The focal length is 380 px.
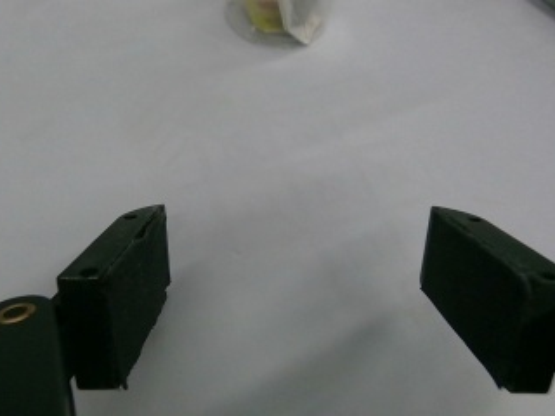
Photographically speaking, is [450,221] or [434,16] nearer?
[450,221]

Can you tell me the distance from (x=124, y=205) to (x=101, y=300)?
0.212 feet

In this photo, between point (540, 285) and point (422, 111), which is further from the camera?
point (422, 111)

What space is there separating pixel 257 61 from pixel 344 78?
4.0cm

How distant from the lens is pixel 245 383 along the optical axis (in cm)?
10.2

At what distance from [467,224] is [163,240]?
0.07 meters

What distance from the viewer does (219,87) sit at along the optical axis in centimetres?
15.6

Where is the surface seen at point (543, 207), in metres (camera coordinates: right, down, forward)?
(0.104, 0.000, 0.151)

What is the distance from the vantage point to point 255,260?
0.12 m

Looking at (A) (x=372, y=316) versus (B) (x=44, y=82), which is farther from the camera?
(B) (x=44, y=82)

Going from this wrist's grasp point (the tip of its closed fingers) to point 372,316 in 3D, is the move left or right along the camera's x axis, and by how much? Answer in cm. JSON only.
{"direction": "right", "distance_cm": 2.5}

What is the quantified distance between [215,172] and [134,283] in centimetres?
6.7

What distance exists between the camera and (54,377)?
49 millimetres

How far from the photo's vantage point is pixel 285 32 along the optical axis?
0.569ft

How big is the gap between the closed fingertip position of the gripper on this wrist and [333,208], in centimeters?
2.8

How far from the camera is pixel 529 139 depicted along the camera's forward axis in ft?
0.56

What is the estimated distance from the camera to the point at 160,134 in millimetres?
140

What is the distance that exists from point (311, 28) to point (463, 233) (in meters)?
0.14

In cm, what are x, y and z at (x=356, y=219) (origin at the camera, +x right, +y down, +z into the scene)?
(2.8, 0.4, 13.4)

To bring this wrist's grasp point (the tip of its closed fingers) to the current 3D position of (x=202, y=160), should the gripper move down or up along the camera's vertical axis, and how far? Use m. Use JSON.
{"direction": "up", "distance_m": 0.025}

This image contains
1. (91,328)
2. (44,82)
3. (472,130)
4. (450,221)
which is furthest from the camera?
(472,130)

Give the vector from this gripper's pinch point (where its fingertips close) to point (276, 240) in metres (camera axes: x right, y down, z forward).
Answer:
(-0.004, 0.003, 0.012)

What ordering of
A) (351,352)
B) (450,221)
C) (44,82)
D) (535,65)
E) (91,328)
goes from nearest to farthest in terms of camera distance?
(91,328)
(450,221)
(351,352)
(44,82)
(535,65)

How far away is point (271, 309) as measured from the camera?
114 mm

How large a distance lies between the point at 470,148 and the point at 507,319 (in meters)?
0.11

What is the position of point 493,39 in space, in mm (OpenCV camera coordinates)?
(116, -91, 207)

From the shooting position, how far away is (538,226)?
14.6 centimetres
